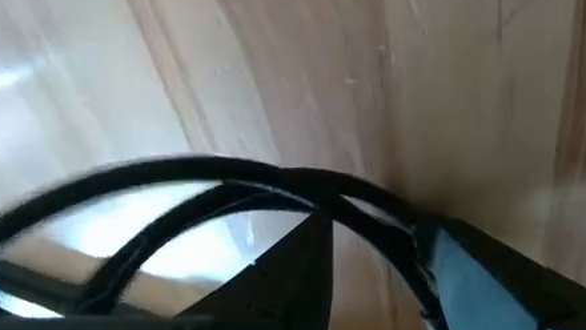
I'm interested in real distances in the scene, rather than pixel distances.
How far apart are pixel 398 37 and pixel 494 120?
0.080 ft

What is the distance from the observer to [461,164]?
0.089m

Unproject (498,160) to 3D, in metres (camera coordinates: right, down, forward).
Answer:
(0.042, -0.001, 0.084)

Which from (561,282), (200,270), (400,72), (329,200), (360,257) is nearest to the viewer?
(561,282)

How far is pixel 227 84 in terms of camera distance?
4.23 inches

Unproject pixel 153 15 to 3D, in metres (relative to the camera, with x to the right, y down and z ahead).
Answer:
(-0.032, -0.035, 0.105)

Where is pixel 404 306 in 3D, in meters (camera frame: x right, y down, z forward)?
(0.037, 0.047, 0.139)

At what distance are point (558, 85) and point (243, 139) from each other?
0.250ft

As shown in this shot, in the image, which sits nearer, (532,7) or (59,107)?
(532,7)

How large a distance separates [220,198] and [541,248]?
0.082 m

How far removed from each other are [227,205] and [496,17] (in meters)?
0.082

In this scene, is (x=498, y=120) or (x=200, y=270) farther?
(x=200, y=270)

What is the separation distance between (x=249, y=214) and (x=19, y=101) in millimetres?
90

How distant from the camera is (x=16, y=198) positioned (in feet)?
0.705

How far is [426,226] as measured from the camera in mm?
101

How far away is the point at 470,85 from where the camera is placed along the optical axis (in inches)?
3.06

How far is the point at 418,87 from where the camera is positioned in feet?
0.273

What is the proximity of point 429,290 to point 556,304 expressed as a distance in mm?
63

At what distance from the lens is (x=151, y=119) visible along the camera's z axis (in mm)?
130

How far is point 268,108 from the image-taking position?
0.106 metres

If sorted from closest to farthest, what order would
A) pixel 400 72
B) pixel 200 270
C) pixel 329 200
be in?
pixel 400 72
pixel 329 200
pixel 200 270

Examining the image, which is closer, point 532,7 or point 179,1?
point 532,7

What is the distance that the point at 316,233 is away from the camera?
0.295 ft
